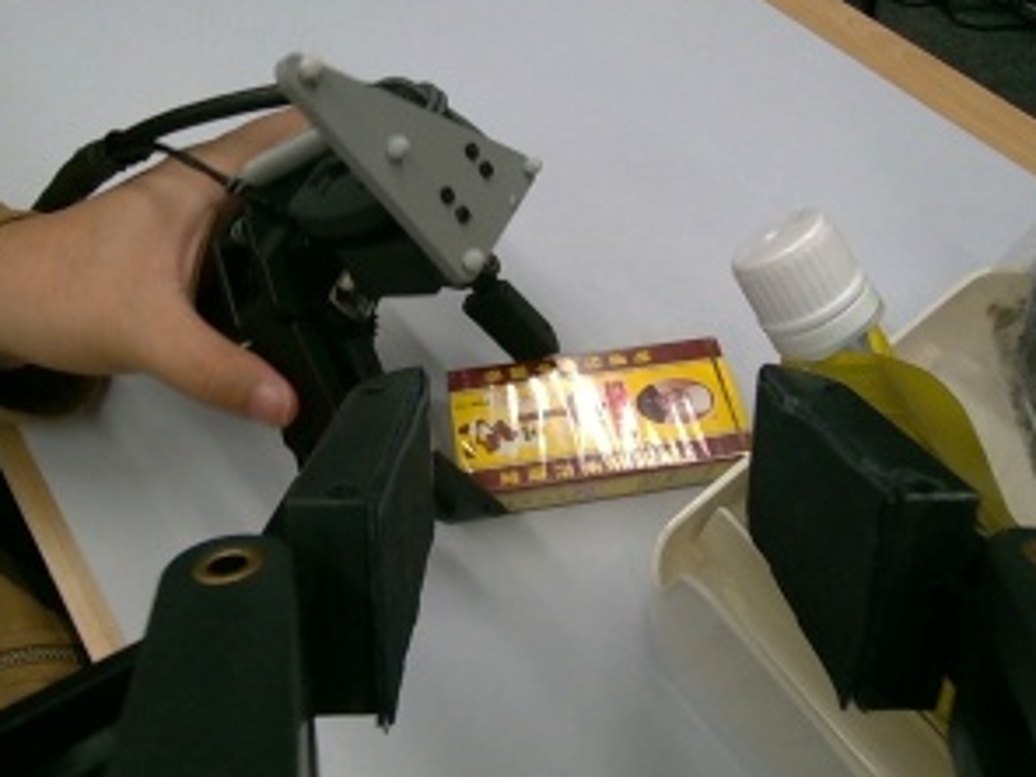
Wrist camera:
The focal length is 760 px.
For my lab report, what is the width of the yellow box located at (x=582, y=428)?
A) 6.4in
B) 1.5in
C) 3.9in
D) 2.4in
D
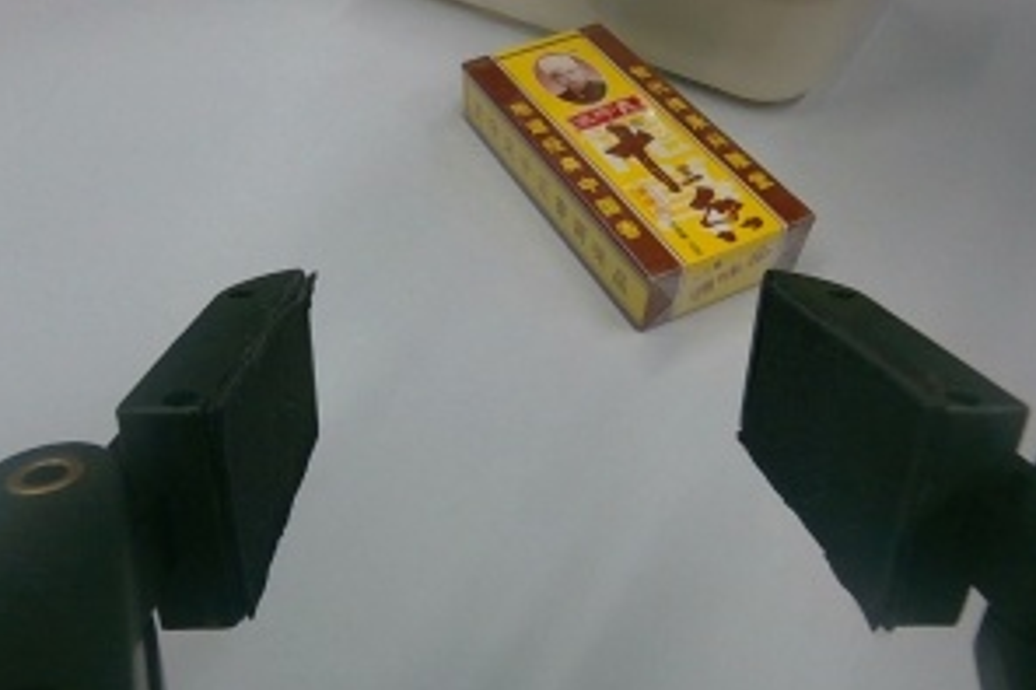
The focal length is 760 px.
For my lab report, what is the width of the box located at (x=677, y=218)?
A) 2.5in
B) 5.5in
A
